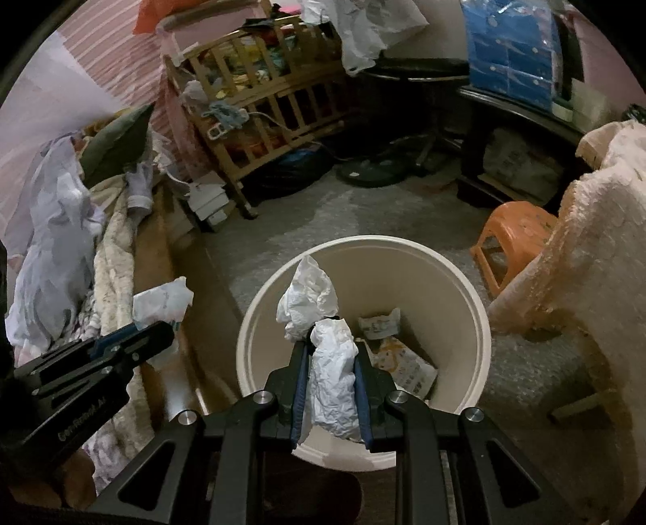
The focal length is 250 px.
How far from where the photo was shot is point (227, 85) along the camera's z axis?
0.664 m

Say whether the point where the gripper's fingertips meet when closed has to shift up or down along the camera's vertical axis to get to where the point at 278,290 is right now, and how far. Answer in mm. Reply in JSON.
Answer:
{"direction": "up", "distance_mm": 33}

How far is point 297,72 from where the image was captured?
74.5 cm

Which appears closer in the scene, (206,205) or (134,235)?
(134,235)

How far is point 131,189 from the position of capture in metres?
0.363

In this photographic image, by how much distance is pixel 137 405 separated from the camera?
0.461 feet

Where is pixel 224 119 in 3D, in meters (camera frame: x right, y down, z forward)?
(-0.374, -0.625, 0.719)

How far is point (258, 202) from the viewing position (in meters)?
1.123

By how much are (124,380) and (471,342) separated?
291 millimetres

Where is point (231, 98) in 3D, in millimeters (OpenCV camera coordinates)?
(-358, -725, 705)

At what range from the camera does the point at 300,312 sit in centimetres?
11.5

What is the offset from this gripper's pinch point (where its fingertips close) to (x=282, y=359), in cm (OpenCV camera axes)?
(-6.0, 6.1, 19.6)

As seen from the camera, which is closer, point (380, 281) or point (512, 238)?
point (380, 281)

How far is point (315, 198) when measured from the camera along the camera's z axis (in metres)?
1.049

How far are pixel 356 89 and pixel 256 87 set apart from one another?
423mm

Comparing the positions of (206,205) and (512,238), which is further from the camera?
(206,205)

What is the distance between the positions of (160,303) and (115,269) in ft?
0.740

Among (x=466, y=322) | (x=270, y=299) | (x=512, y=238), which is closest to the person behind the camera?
(x=466, y=322)

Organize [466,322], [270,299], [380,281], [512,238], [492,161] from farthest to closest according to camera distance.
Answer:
[492,161], [512,238], [380,281], [270,299], [466,322]

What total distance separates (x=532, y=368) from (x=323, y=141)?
3.889ft

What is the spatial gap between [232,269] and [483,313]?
2.870 feet

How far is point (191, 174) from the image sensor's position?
4.077 ft

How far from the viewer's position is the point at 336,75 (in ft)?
2.706

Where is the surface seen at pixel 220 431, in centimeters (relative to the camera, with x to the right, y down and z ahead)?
(-3.3, 4.6, 6.5)

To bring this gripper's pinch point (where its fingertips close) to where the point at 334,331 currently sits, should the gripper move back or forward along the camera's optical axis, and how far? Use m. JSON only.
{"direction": "back", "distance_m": 0.019}

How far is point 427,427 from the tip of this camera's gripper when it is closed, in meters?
0.075

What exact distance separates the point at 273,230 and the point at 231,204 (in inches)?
11.32
